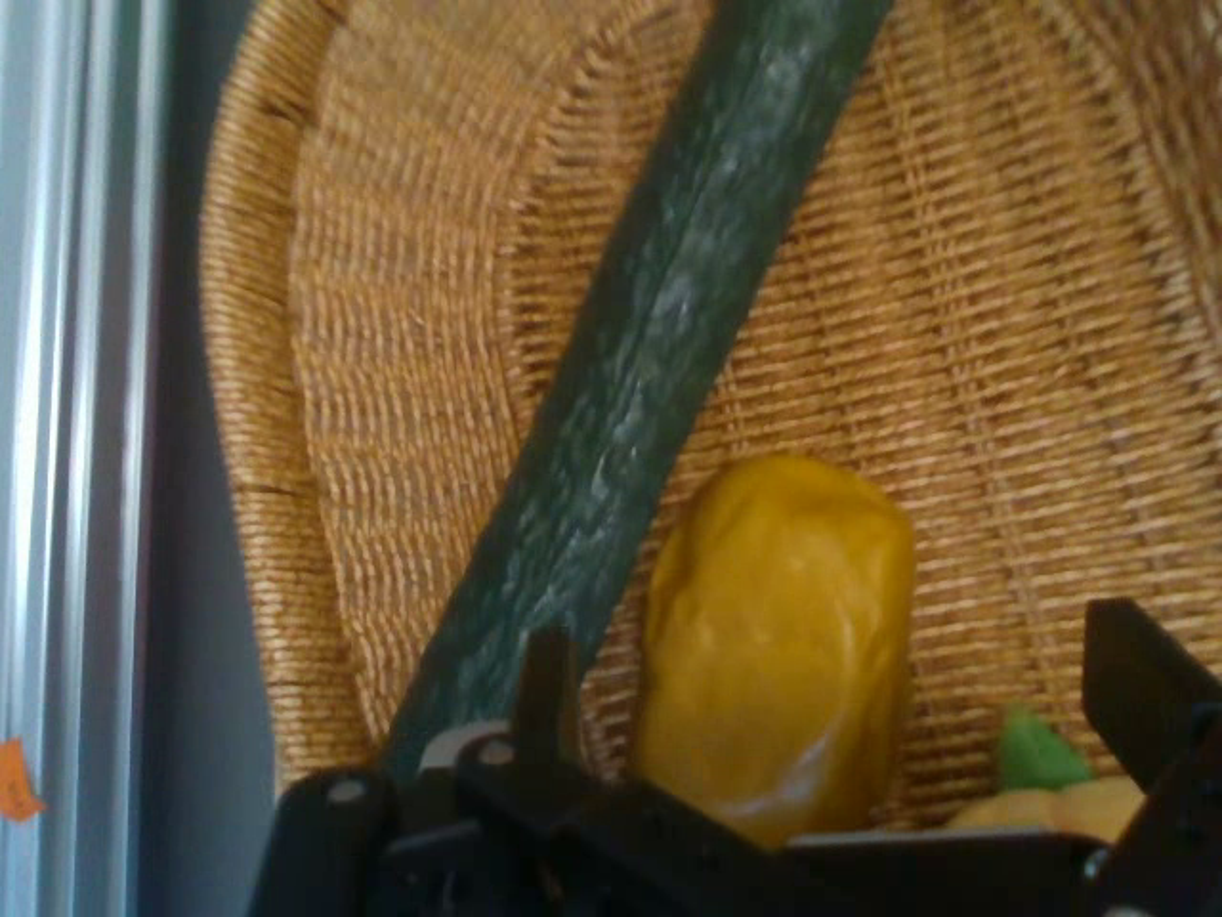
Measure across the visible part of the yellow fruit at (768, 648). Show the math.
Physical size ≈ 5.7 cm
Endpoints: (642, 638), (907, 661)
Size in the image = √((907 − 642)² + (661 − 638)²) = 266 px
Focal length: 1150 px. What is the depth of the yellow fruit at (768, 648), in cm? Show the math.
Depth = focal length × physical size / size in the image = 1150 × 5.7 / 266 = 24.6 cm
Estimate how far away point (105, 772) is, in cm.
41.8
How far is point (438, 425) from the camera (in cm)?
30.6
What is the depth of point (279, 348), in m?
0.285
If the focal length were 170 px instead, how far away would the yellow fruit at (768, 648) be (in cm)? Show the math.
Depth = focal length × physical size / size in the image = 170 × 5.7 / 266 = 3.6 cm
